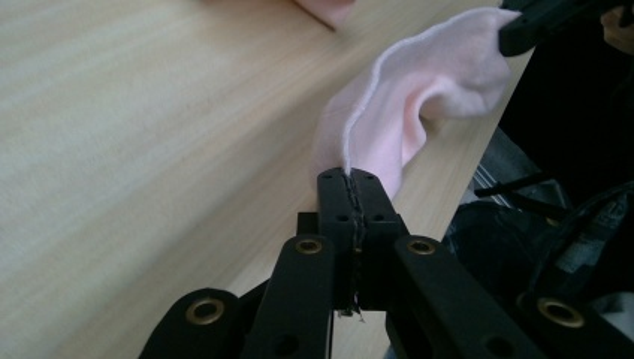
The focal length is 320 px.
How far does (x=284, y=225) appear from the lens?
0.160m

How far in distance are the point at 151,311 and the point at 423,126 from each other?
0.669ft

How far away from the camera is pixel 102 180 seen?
0.431 ft

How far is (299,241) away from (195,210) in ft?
0.281

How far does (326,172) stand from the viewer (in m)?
0.114

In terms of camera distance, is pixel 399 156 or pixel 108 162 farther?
pixel 399 156

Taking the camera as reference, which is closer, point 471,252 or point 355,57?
point 355,57

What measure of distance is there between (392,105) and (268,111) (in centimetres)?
6.8

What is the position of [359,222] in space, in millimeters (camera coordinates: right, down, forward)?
(11, 11, 83)

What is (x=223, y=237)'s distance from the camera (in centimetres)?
14.4

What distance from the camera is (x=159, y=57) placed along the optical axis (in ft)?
0.539

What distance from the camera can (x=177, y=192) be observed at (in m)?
0.143

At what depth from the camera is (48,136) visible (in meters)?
0.129

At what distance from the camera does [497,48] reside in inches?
7.08

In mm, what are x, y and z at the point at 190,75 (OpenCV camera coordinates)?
(-65, -54, 169)

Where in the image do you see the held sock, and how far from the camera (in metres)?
(419,96), 0.184 metres

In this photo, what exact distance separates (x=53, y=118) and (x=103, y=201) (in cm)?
4.1

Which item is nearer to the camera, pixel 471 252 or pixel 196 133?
pixel 196 133
